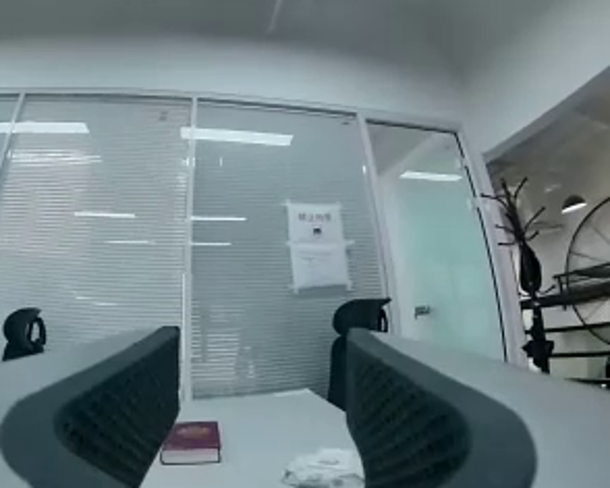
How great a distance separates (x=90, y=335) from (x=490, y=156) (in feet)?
9.42

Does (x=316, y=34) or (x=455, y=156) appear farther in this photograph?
(x=455, y=156)

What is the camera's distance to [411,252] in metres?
1.94

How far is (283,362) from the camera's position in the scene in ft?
5.02

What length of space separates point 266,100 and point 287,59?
43.0 cm

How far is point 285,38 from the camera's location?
193.1 centimetres

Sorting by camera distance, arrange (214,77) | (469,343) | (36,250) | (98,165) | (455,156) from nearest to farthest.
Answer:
(36,250) → (98,165) → (214,77) → (469,343) → (455,156)

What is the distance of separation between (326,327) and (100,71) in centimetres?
198.3

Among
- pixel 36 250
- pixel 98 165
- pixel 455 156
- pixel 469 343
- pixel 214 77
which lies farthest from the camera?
pixel 455 156

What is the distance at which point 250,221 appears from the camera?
1610mm

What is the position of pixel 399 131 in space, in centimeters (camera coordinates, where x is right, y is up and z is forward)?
(69.1, 77.7, 213.4)

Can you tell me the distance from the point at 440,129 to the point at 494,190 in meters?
0.73

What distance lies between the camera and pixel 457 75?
2415mm

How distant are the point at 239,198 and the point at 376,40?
69.90 inches

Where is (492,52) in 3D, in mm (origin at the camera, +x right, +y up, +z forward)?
(1540, 1420, 2048)

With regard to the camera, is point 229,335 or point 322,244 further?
point 322,244

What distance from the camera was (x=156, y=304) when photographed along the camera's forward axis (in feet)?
4.55

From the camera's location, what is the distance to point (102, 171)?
55.32 inches

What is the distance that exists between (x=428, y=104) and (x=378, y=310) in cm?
183.2

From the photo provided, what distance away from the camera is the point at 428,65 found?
7.634 ft

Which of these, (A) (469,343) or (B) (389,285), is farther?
(A) (469,343)

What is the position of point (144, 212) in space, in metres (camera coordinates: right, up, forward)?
(-0.800, 0.137, 1.441)

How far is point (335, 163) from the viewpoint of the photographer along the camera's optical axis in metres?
1.84
